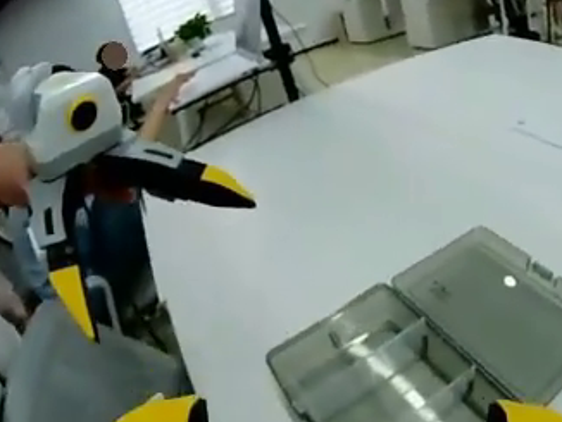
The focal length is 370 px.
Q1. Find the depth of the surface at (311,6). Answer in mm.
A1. 4601

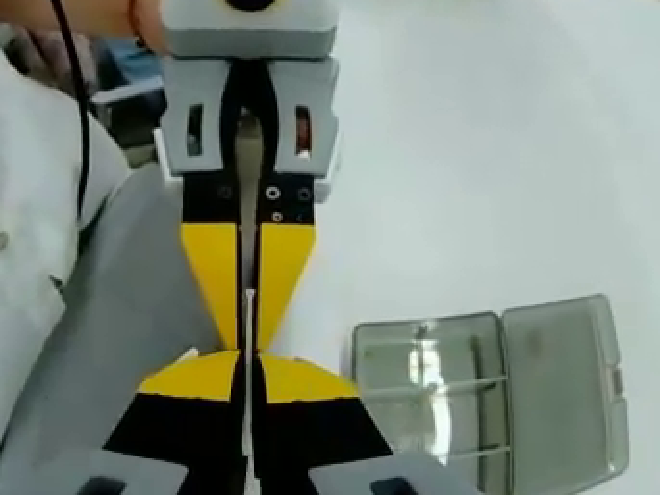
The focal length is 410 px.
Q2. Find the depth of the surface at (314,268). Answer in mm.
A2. 383

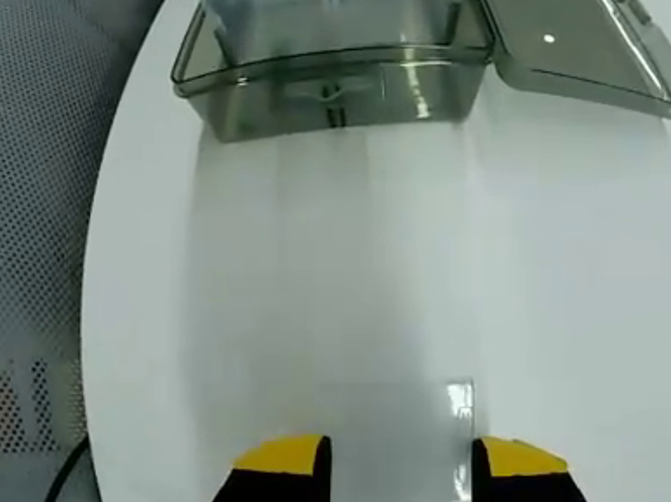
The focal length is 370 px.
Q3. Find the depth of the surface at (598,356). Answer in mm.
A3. 109

